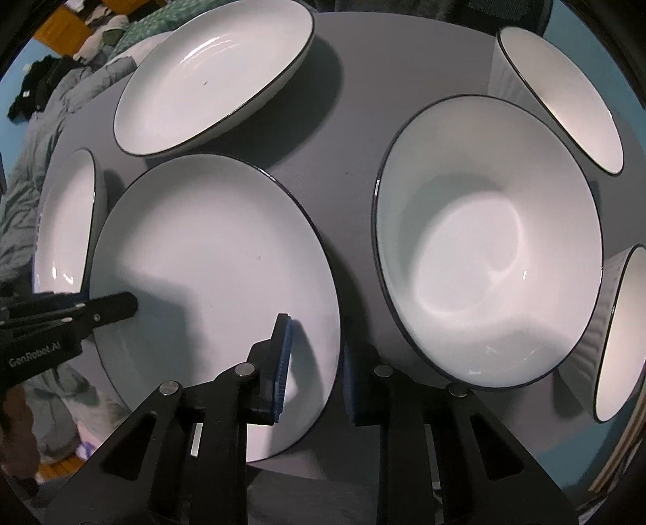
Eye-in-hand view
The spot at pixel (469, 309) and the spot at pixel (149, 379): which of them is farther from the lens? spot at pixel (149, 379)
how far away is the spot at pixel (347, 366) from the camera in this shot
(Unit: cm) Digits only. 8.2
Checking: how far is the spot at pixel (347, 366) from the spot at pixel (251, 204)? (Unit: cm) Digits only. 8.5
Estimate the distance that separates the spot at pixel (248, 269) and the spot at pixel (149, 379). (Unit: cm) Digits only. 11.2
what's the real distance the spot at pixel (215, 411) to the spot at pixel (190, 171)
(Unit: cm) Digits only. 11.2
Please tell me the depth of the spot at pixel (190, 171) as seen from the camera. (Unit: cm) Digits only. 11.3
